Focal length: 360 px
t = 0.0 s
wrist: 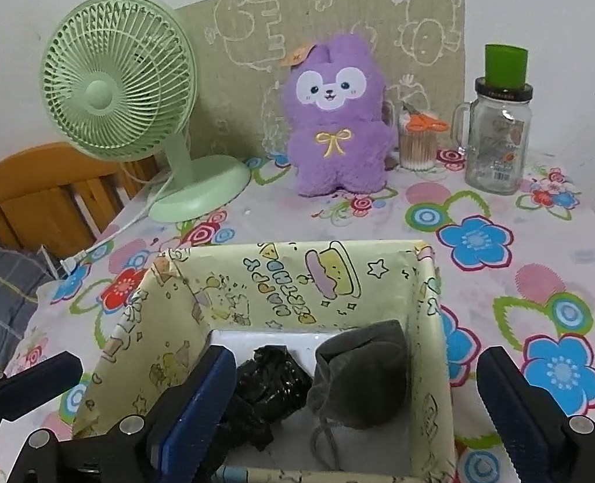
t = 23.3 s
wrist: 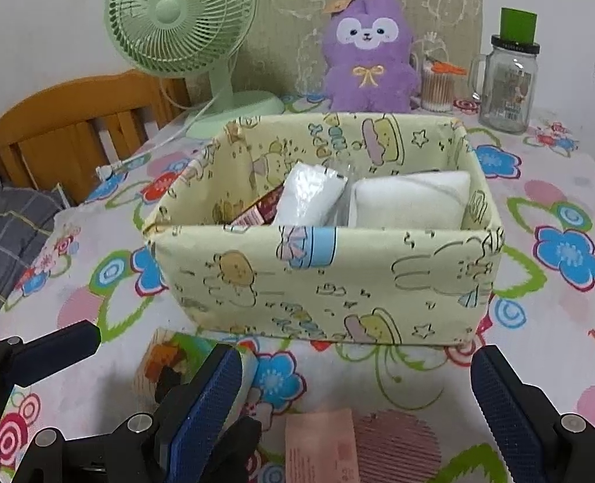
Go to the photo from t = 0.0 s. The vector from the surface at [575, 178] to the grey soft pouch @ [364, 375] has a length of 22 inches.
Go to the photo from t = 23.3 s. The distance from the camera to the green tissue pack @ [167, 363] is 8 inches.
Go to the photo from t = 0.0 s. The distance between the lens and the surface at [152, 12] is 12 inches.
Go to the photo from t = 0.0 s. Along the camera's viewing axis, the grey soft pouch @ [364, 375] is 8 inches out.
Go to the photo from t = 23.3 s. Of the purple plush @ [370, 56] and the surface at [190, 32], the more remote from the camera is the purple plush @ [370, 56].
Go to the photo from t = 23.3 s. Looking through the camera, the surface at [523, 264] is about 10 inches away.
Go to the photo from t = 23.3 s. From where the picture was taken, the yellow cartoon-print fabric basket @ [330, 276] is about 7 inches away.
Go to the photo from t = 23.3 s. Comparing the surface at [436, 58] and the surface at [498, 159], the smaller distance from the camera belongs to the surface at [498, 159].
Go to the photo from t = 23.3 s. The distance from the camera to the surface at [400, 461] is 6 inches.
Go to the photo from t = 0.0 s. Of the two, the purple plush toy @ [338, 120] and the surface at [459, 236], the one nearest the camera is the surface at [459, 236].
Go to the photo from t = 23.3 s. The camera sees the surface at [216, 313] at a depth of 9 inches.
